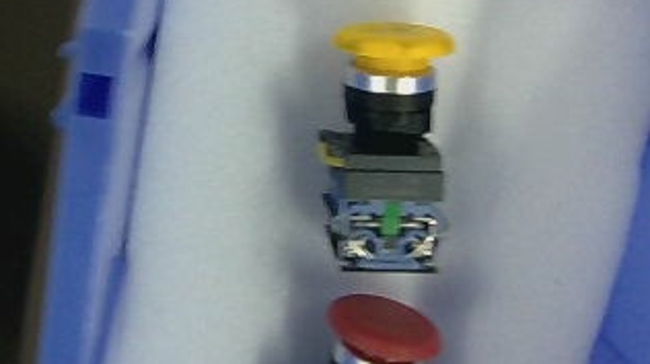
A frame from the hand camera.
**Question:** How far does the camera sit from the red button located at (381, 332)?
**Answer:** 31.9 centimeters

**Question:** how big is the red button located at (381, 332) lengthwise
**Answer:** 3.7 centimeters

